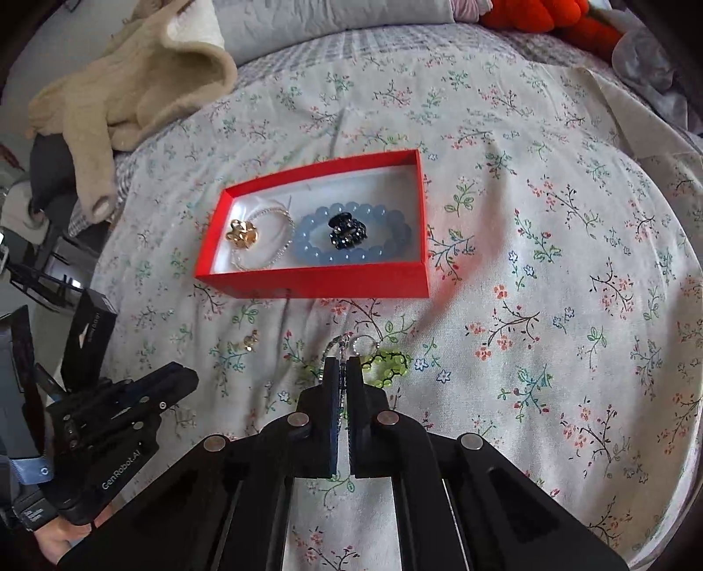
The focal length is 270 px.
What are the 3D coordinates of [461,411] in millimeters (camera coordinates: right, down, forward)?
(77, 75, 155)

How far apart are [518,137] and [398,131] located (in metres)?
0.139

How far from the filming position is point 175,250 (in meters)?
0.306

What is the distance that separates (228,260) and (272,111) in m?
0.305

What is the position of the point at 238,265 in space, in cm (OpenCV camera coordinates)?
(-8.9, -2.7, 21.6)

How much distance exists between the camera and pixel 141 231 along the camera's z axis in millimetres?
359

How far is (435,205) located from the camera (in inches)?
8.48

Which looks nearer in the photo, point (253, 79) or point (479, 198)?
point (479, 198)

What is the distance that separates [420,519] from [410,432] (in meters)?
0.031

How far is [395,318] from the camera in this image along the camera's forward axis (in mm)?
191

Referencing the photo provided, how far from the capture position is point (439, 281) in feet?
0.637

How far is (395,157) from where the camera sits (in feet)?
0.580

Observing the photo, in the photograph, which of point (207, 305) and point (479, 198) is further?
point (207, 305)

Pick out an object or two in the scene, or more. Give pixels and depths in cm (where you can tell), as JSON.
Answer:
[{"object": "beige knit garment", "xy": [131, 88]}, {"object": "green bead bracelet", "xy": [387, 366]}, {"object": "red box", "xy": [317, 281], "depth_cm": 18.2}, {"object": "blue bead bracelet", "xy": [351, 254]}, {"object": "bedspread", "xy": [548, 263], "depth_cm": 16.8}]

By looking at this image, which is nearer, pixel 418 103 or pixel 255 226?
pixel 255 226

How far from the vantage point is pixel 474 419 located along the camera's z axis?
0.150 metres

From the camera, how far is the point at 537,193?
0.188m

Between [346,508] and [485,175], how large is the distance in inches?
11.72
